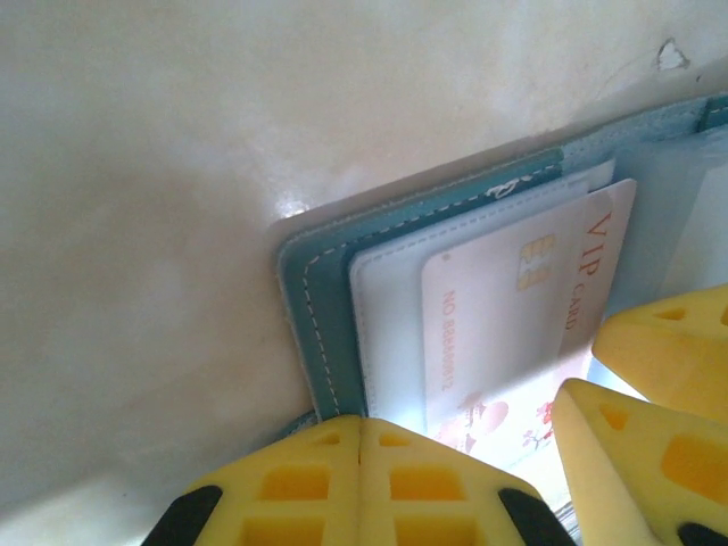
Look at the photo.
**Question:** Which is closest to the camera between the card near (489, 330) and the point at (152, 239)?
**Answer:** The point at (152, 239), I think.

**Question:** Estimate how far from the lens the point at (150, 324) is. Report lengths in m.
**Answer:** It's 0.067 meters away.

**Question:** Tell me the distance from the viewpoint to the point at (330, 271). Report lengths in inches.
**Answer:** Roughly 2.9 inches from the viewpoint.

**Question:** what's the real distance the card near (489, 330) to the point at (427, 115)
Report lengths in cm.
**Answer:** About 4.7 centimeters, straight-line.

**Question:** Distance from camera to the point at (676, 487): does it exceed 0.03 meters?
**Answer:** yes

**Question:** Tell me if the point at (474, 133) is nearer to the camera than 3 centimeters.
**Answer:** no

